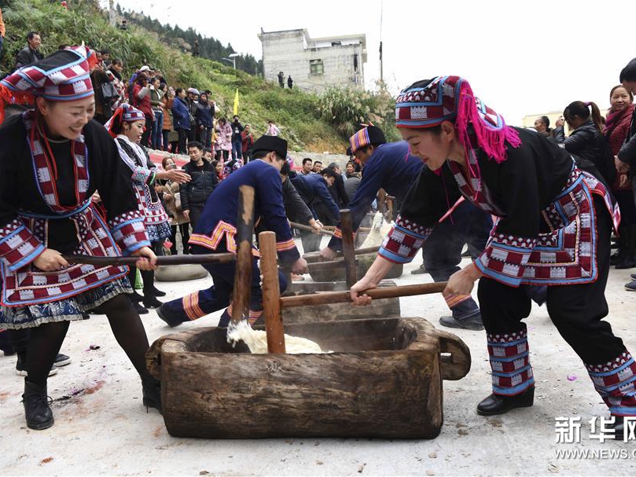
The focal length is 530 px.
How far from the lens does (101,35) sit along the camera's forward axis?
52.3 ft

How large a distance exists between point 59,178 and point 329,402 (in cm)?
167

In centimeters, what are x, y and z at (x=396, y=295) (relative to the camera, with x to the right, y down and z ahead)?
(37, 27, 249)

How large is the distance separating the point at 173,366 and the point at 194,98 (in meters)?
13.2

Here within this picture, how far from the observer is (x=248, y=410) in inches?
92.3

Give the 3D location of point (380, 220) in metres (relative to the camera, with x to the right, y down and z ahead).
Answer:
(0.87, -0.25, 7.38)

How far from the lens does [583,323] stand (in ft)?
7.40

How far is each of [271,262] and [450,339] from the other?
0.95 meters

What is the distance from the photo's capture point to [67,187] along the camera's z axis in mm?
2576

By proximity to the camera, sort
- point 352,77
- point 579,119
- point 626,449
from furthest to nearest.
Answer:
point 352,77, point 579,119, point 626,449

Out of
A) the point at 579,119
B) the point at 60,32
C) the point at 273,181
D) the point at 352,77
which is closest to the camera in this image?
the point at 273,181

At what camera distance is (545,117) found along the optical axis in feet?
25.8

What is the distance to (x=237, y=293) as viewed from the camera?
2.85 metres

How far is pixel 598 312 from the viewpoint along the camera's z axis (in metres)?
2.28

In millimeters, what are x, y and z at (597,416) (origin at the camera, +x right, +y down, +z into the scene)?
(1326, 848, 2496)

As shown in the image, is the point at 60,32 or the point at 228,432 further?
the point at 60,32

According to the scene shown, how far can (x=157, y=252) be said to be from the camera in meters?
5.63

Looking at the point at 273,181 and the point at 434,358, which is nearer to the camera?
the point at 434,358

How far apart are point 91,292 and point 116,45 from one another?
15652 mm

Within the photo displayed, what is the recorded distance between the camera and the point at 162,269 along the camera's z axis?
6.70 m

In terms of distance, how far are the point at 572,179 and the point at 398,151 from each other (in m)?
2.35

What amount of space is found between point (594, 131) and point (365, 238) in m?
3.13

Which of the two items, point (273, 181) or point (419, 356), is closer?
point (419, 356)
